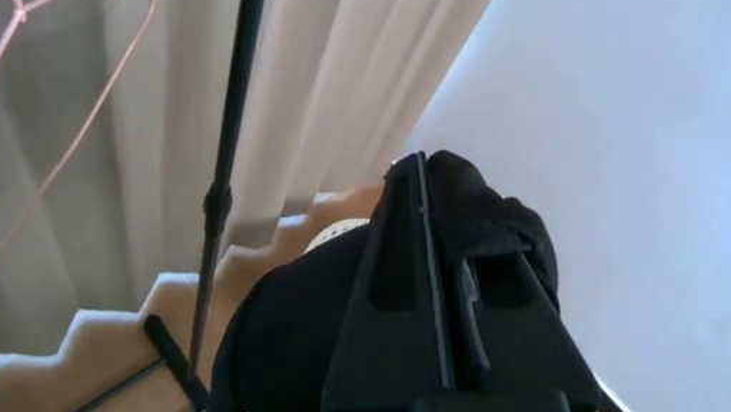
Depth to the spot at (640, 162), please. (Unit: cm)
~116.2 centimetres
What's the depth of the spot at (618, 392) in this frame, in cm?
~150.0 centimetres
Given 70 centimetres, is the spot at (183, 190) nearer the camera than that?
Nope
